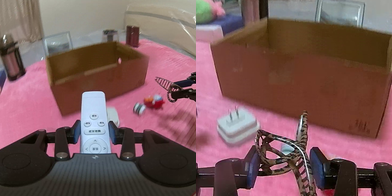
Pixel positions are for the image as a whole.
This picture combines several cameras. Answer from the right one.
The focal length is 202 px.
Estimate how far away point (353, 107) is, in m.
0.29
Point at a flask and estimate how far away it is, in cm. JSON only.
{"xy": [253, 0], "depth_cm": 73.1}
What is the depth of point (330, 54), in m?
0.48
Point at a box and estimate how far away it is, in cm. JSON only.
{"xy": [307, 84], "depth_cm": 30.7}
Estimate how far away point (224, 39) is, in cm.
39.0
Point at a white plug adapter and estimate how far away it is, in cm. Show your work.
Position in the image: (237, 127)
Endpoints: (220, 136), (255, 116)
Span in the image = sqrt((255 - 220)^2 + (136 - 116)^2) = 40 px
Actual span: about 6.6 cm
Distance from the camera = focal length * actual span / span in the image = 202 * 6.6 / 40 = 33.3 cm
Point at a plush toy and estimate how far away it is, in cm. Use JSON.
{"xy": [200, 10], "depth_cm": 79.4}
